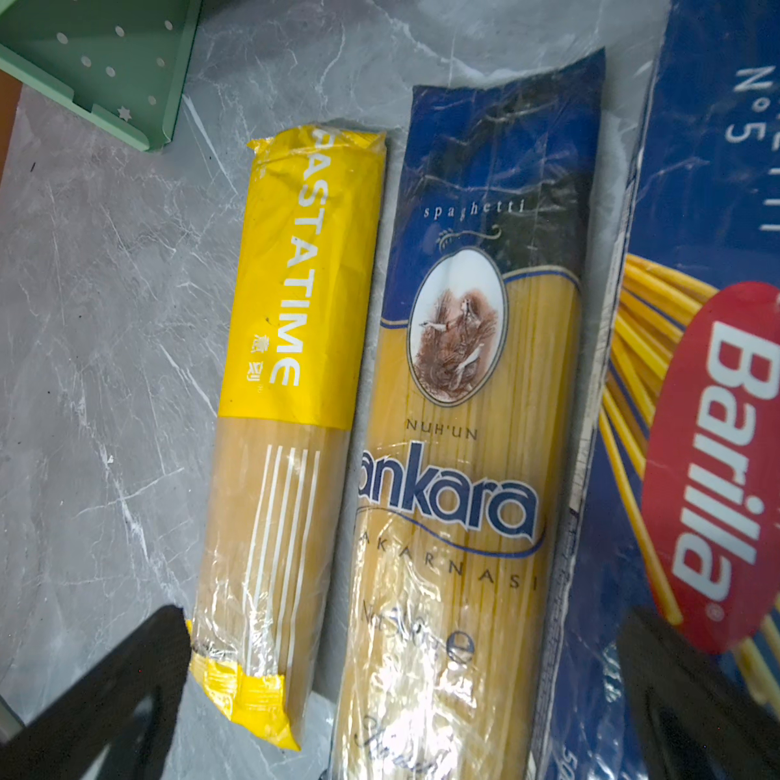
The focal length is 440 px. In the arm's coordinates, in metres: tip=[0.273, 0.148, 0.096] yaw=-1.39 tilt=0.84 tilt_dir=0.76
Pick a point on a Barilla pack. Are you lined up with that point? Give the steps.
Barilla pack: at (746, 502)
Going straight down, the gripper lands at: (498, 574)
Offset right in the picture ~ 0.067 m
Offset up in the picture ~ 0.024 m
Picture right, in the arm's axes = (cos(yaw), sin(yaw)) = (cos(-1.39), sin(-1.39)) = (0.180, -0.984)
Picture up, in the arm's axes = (-sin(yaw), cos(yaw)) = (0.984, 0.180)
Move = offset right * picture right + offset up * picture up = 0.067 * (0.180, -0.984) + 0.024 * (0.984, 0.180) = (0.036, -0.062) m
Goal = tip + move = (0.273, 0.148) + (0.036, -0.062) = (0.309, 0.086) m
Length of the move = sqrt(0.036**2 + (-0.062)**2) = 0.072 m
Lined up (within 0.02 m)? 0.072 >= 0.02, so no
